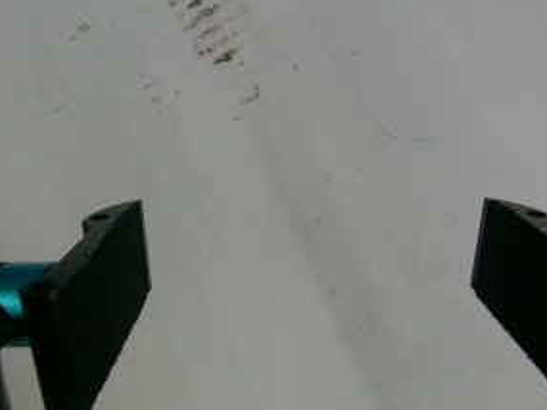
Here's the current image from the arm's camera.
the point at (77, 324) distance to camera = 6.9 cm
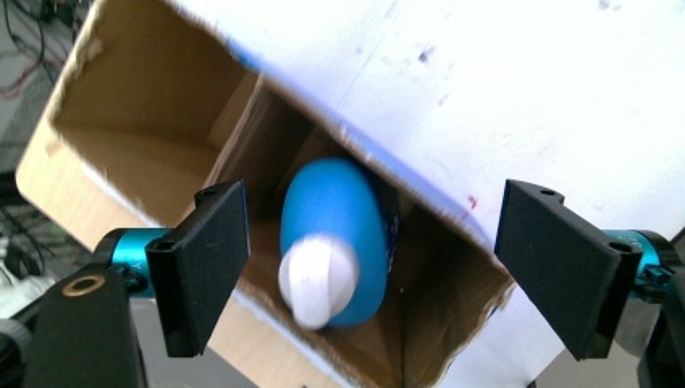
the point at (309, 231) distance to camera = 14.8 cm
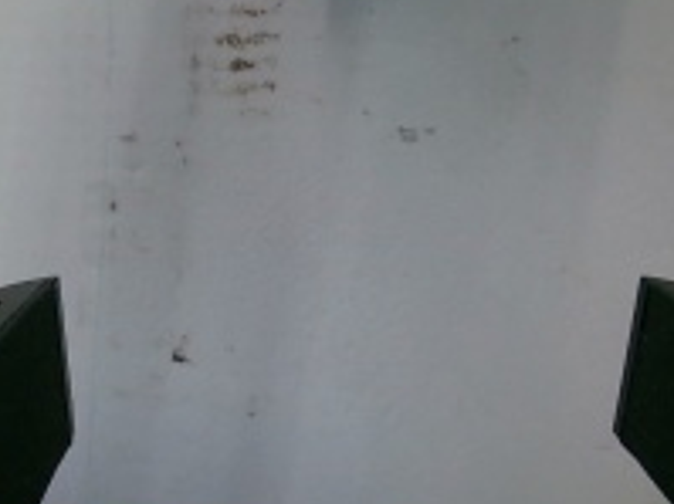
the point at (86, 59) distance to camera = 33.2 cm
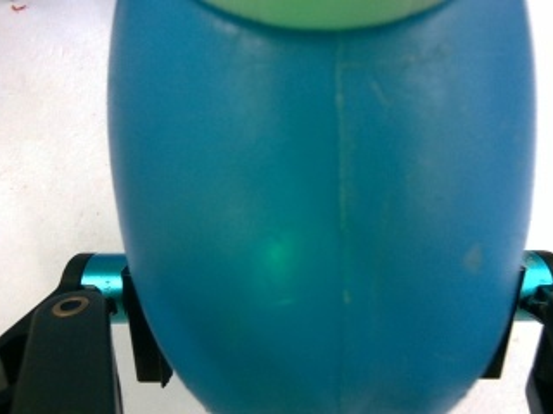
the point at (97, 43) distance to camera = 25.9 cm
